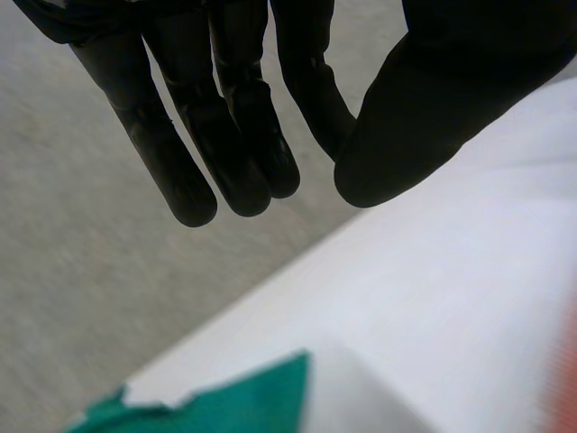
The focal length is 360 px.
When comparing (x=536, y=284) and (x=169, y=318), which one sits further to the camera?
(x=169, y=318)

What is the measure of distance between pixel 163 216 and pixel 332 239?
0.983 ft

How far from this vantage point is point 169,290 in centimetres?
58.5

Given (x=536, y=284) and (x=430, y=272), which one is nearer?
(x=536, y=284)

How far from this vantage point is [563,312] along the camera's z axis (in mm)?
249

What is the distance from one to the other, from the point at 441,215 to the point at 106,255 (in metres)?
0.511

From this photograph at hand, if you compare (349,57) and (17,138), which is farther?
(349,57)

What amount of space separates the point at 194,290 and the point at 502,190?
19.20 inches

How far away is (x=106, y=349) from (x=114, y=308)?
67 mm

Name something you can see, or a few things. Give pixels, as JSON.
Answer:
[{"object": "green cloth", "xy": [225, 401]}]

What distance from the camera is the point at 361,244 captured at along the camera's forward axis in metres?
0.577

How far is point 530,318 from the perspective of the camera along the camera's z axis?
260 mm

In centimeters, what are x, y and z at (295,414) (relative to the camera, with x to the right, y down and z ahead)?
(0.5, 17.0, 30.8)

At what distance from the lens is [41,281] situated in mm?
531

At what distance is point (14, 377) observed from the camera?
20.85 inches

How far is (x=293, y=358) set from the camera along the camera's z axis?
38.8cm

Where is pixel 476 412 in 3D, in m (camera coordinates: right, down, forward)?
(0.118, 0.122, 0.221)

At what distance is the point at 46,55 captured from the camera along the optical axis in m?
0.514
